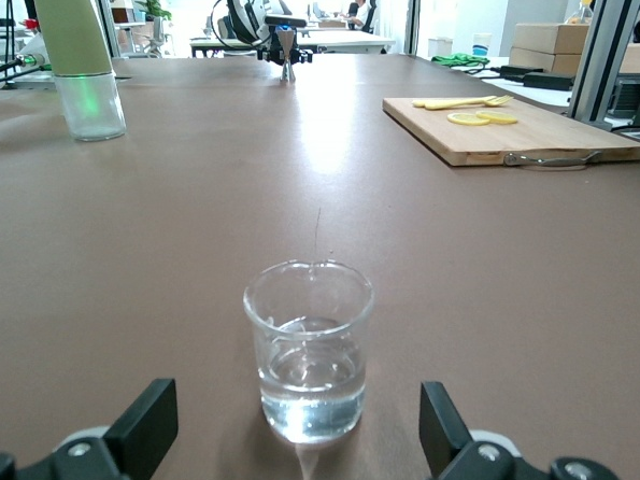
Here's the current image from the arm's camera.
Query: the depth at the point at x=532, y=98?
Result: That's 87.5 centimetres.
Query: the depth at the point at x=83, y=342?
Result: That's 21.8 centimetres.
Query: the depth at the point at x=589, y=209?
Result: That's 35.9 centimetres.
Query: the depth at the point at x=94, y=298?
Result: That's 25.3 centimetres.
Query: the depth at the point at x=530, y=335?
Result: That's 21.9 centimetres.
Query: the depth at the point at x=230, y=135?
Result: That's 58.6 centimetres.
